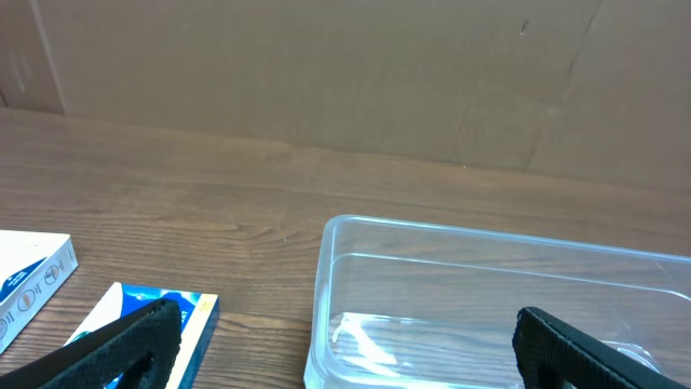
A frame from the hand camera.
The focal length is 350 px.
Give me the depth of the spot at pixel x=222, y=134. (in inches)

About 23.6 in from the camera.

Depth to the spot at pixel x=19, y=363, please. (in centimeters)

Roughly 23.3 cm from the viewpoint.

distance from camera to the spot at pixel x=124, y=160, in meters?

Close to 0.482 m.

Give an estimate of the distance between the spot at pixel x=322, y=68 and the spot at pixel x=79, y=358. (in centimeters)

I'd say 53.6 cm.

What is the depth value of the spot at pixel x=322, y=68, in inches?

Depth: 21.5 in.

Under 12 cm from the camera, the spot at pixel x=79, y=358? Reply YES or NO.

YES

